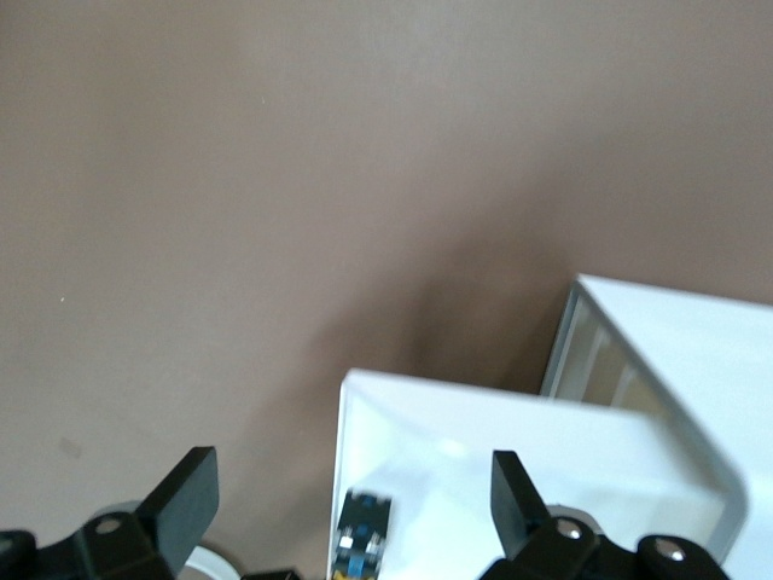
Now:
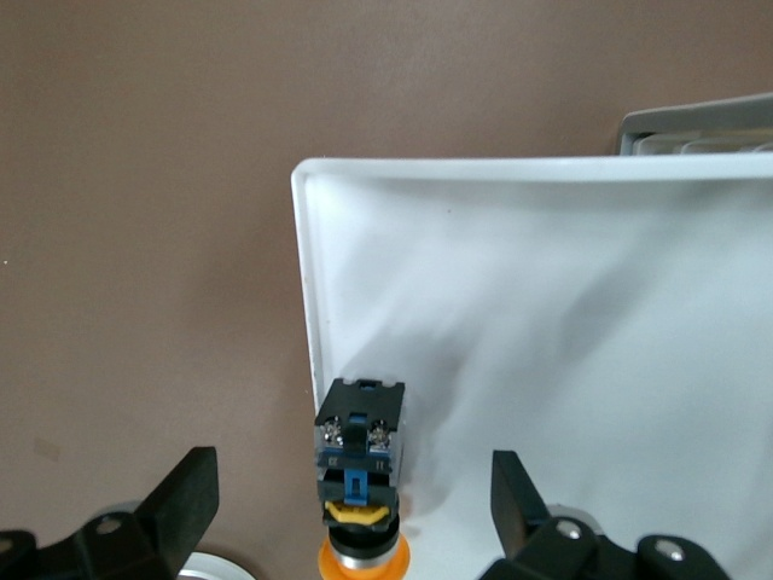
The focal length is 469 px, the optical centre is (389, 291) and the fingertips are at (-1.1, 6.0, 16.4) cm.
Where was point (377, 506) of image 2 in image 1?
[367, 578]
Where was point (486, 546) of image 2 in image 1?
out of view
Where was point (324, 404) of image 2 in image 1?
[342, 514]
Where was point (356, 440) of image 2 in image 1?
[360, 547]
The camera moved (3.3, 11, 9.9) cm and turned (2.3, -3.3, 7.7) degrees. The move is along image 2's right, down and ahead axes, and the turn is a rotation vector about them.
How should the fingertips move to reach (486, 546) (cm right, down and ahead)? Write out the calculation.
Same point in image 1: out of view, so can't triangulate
Depth by eye: about 22.9 cm
Right of the camera: about 4.8 cm
Down from the camera: about 12.6 cm
From the fingertips = (right, down, depth) - fingertips = (4.8, 12.6, 22.9) - (-1.1, 6.0, 16.4) = (5.9, 6.6, 6.5) cm
Is that point where the fingertips would close? no
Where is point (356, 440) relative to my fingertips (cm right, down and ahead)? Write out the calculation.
Same point in image 1: (360, 547)
Lens distortion: small
Without the rotation = (360, 547) rotated by (-2.3, 3.3, -7.7) degrees = (423, 572)
Disparity in y = 572 - 440 = 132 px
Pixels from centre = 572 - 291 = 281 px
Depth = (focal length * move down - pixels from centre * move ahead) / disparity = (469 * 11 - 281 * 9.9) / 132 = (5159 - 2781.9) / 132 = 2377.1 / 132 = 18.0 cm
Right of the camera = (x - centre x) * depth / focal length = (356 - 389) * 18.0 / 469 = -1.3 cm
Down from the camera = (y - centre y) * depth / focal length = (440 - 291) * 18.0 / 469 = 5.7 cm
From the fingertips = (right, down, depth) - fingertips = (-1.3, 5.7, 18.0) - (-1.1, 6.0, 16.4) = (-0.2, -0.3, 1.6) cm
Is that point where the fingertips would close? no
